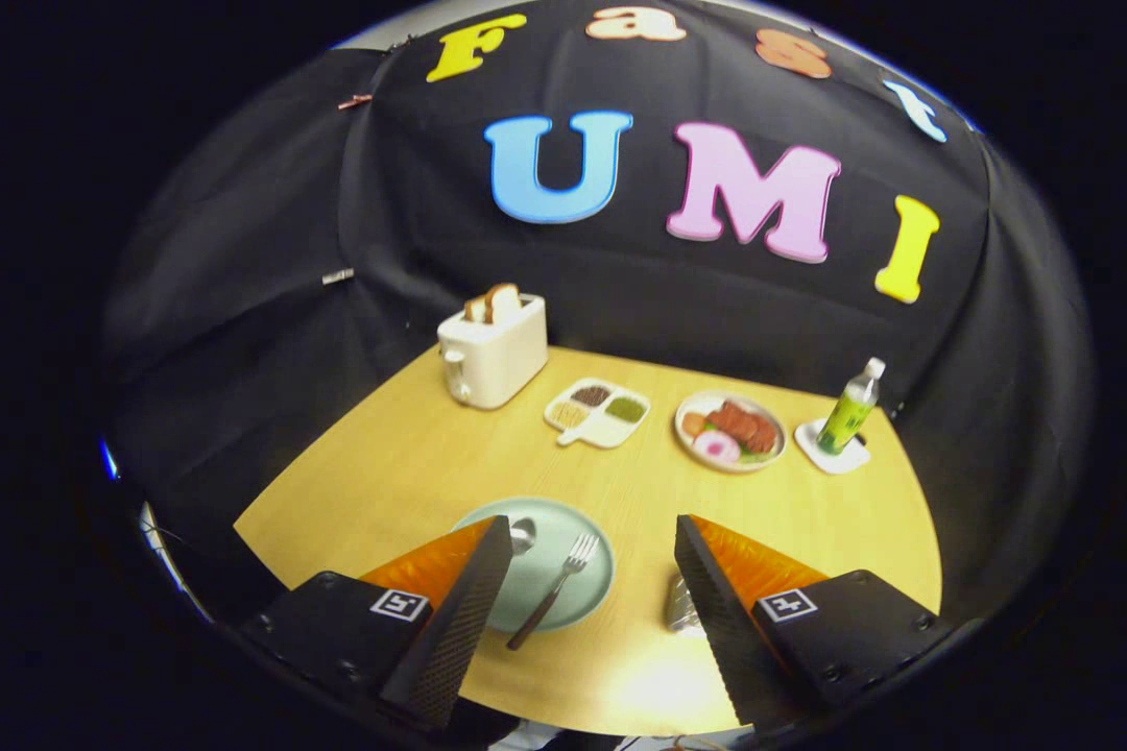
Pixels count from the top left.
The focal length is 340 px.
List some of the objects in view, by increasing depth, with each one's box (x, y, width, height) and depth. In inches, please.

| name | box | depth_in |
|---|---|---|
| light green plate | [454, 498, 161, 135] | 13.0 |
| fork | [507, 534, 91, 116] | 14.4 |
| silver spoon | [510, 517, 26, 40] | 15.1 |
| green drink bottle | [816, 358, 69, 98] | 16.2 |
| pink letter | [667, 122, 174, 141] | 18.8 |
| white toaster | [437, 294, 111, 116] | 21.5 |
| white divided sauce dish | [544, 378, 107, 71] | 22.0 |
| bread slice | [463, 296, 24, 26] | 22.5 |
| bread slice | [485, 283, 37, 41] | 23.2 |
| blue letter | [484, 112, 148, 111] | 24.5 |

